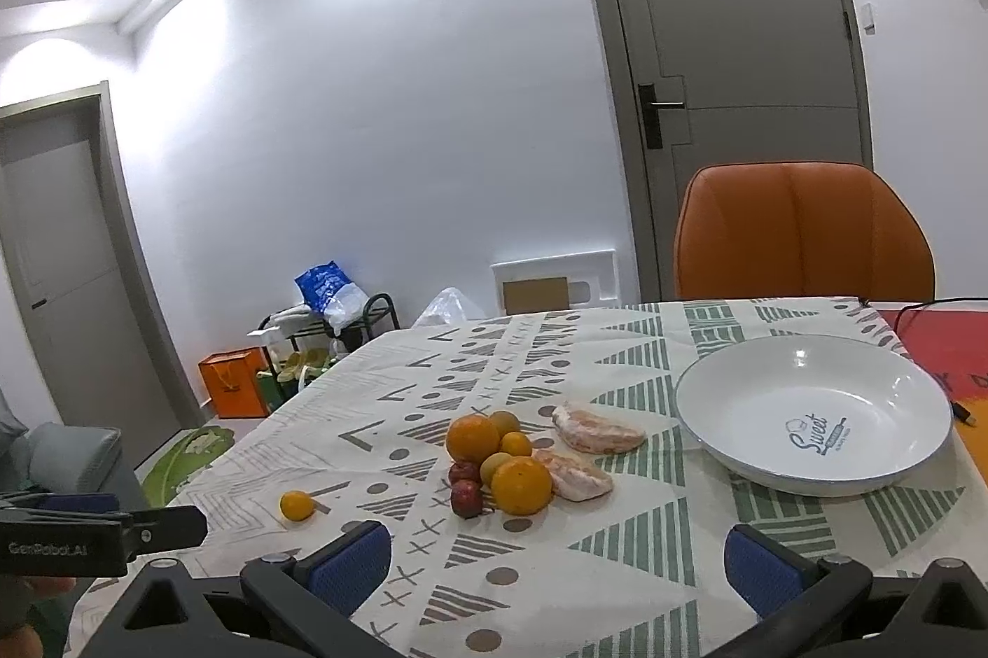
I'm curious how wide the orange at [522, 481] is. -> roughly 0.039 meters
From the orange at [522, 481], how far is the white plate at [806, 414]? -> roughly 0.223 meters
